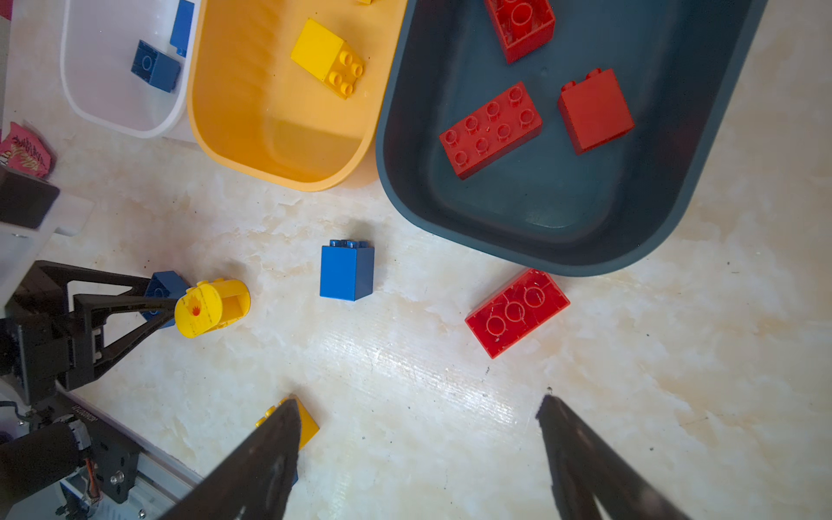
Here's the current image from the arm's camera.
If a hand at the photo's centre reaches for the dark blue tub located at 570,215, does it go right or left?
right
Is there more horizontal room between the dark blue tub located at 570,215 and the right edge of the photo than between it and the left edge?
no
